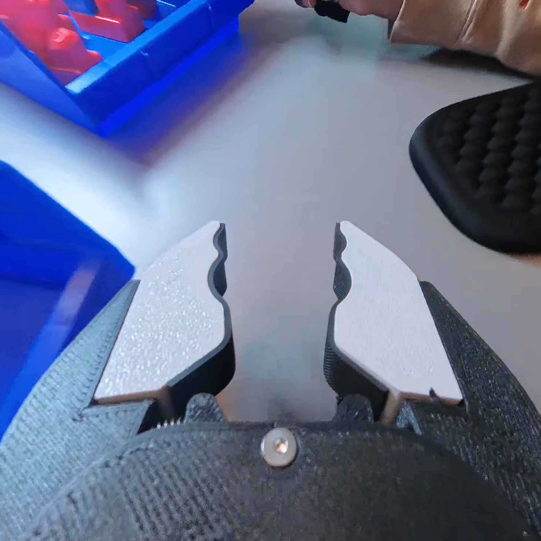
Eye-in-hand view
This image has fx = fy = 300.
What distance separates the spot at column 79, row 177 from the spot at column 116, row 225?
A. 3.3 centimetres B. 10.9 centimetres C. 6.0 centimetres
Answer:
C. 6.0 centimetres
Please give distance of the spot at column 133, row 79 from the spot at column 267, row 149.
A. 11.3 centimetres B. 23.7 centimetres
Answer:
A. 11.3 centimetres
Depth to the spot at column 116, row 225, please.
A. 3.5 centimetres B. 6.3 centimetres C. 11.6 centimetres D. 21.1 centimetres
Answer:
D. 21.1 centimetres
